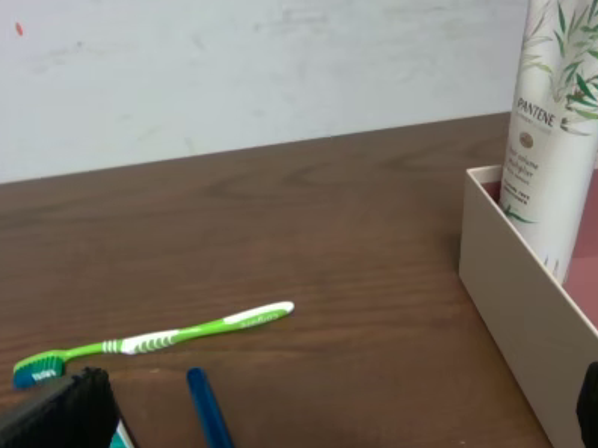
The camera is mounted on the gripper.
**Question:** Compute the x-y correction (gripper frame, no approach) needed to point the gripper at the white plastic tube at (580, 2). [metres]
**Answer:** 0.115 metres right; 0.062 metres up

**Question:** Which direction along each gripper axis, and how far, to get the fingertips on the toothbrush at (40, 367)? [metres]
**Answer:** 0.190 metres left; 0.153 metres down; 0.167 metres forward

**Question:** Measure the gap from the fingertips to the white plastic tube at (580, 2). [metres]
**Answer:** Approximately 0.222 metres

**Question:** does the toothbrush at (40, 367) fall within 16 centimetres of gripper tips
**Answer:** No

